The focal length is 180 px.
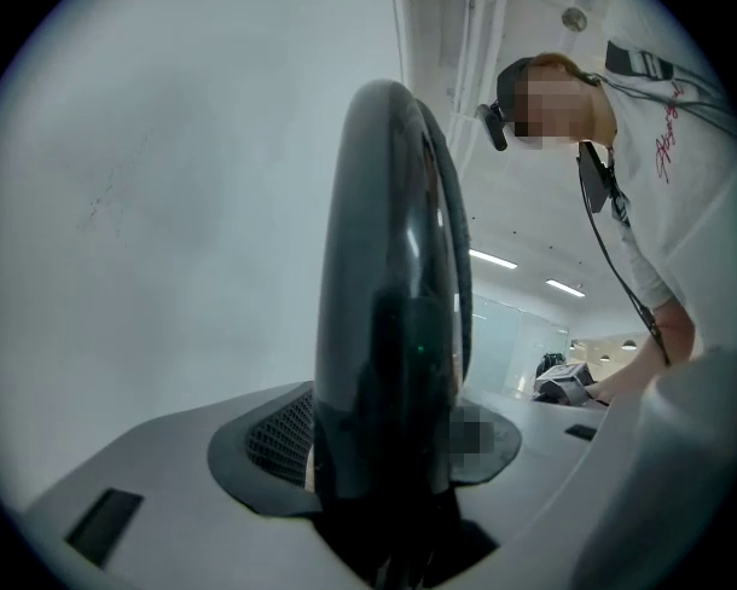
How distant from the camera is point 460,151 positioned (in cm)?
140.5

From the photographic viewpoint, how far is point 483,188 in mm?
2458

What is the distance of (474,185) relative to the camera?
2.501 meters

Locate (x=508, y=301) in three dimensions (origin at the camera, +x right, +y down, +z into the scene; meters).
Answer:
(3.256, 0.154, 3.679)

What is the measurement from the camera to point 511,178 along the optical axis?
2.055 m

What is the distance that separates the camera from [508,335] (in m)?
3.609

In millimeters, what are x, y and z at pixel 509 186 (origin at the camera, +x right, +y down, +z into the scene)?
(2212, -1692, 2207)

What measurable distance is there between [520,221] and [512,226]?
20.1cm

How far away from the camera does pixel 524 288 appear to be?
3.629 m

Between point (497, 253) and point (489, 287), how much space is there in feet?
2.589

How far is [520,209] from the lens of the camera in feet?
8.178

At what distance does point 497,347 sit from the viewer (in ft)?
11.903

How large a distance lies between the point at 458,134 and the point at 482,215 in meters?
2.292

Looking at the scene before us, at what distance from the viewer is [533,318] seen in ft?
11.569

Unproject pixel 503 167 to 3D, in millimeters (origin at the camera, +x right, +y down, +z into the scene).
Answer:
(1947, -1832, 1965)
